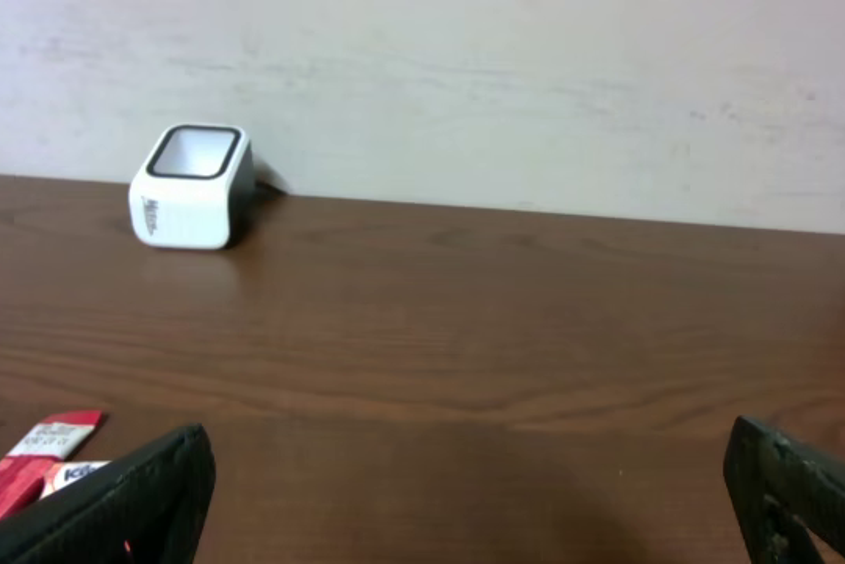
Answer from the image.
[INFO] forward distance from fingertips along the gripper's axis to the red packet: 0.11m
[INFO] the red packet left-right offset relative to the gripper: left 0.22m
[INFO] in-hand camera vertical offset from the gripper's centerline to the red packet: down 0.13m
